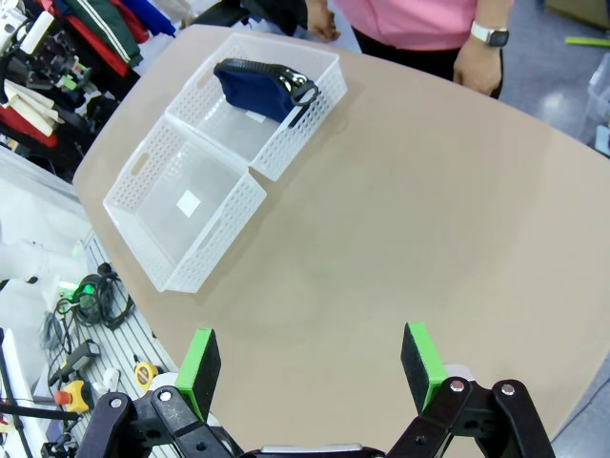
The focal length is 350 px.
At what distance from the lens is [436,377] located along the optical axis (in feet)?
0.320

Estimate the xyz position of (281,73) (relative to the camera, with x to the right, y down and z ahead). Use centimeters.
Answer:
(-3.5, -23.4, 46.5)

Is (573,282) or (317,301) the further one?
(317,301)

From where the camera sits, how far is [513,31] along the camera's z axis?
1416 mm

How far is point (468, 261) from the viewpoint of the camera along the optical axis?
1.210ft

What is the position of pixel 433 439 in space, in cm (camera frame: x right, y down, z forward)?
(3.2, 5.1, 7.2)

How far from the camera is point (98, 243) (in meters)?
0.929

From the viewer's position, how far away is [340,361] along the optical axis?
0.395 meters

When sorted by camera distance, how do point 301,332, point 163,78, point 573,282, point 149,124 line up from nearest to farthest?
point 573,282, point 301,332, point 149,124, point 163,78

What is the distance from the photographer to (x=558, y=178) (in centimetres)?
34.6

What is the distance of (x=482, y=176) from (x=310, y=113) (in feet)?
0.842

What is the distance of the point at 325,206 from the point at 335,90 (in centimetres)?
18.6

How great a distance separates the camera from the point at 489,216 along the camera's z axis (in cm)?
37.4

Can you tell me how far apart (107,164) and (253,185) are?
55.4 cm

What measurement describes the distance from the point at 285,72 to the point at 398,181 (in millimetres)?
226

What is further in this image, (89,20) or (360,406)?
(89,20)

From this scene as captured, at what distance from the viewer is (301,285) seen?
44.9cm

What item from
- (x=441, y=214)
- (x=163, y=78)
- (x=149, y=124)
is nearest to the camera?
(x=441, y=214)

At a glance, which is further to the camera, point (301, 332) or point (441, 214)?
point (301, 332)

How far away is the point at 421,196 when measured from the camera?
0.419 meters

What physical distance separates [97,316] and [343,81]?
2.678 ft

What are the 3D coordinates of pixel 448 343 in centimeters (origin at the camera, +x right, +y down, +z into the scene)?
(15.8, 12.0, 34.9)

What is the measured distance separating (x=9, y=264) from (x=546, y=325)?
1.154m
